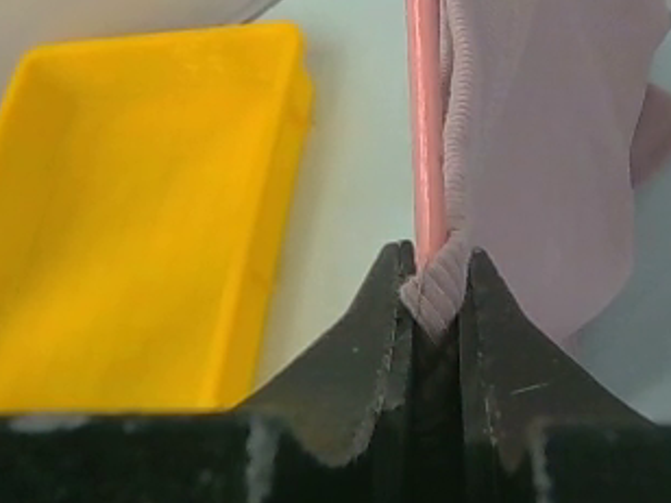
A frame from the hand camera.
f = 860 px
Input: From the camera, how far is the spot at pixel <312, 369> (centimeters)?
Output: 9.2 centimeters
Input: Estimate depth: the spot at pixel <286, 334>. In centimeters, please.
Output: 57.7 centimeters
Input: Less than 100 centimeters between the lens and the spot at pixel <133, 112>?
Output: yep
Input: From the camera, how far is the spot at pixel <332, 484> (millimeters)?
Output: 44 millimeters
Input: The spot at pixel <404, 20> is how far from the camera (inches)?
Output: 26.1 inches
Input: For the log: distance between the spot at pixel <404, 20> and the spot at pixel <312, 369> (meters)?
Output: 0.606 meters
